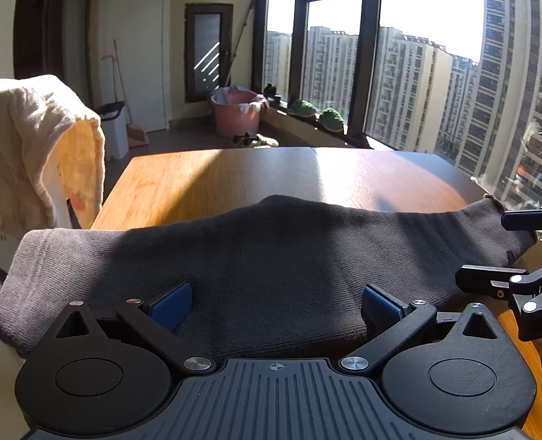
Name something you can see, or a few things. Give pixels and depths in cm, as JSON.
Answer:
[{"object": "wooden table", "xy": [204, 179], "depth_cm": 28.9}, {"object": "dark grey ribbed-knit garment", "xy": [261, 257], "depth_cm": 17.3}]

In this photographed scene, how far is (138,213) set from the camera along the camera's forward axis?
9.16 inches

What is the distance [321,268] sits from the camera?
0.170 metres

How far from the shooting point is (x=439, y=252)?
18.3cm

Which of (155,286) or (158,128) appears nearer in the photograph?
(155,286)

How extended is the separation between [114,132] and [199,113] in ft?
3.092

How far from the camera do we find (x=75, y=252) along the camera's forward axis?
0.140 m

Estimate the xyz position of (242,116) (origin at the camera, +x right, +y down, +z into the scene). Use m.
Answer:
(-0.204, -0.725, 1.765)

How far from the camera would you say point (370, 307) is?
4.72 inches

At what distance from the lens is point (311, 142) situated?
1.633m

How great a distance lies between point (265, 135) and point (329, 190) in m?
1.688

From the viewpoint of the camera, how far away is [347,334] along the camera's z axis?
12.4 centimetres

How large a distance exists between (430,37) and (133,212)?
134.0 centimetres

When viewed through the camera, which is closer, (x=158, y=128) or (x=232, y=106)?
(x=232, y=106)

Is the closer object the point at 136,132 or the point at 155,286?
the point at 155,286

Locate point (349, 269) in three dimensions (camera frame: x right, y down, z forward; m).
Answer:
(0.052, 0.033, 0.171)

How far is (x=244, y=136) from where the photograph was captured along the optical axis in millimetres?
1706

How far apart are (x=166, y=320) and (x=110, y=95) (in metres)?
2.196
